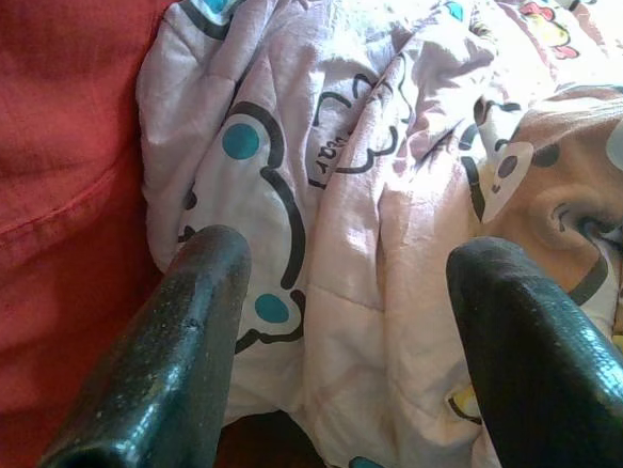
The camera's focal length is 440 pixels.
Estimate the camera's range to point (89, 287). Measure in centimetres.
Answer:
34.1 cm
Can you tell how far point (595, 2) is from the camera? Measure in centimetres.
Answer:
65.5 cm
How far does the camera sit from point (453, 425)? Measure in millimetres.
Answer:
255 mm
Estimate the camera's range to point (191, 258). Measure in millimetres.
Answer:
85 mm
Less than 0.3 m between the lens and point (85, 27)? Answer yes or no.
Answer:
Yes
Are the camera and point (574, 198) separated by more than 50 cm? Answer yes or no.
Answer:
No
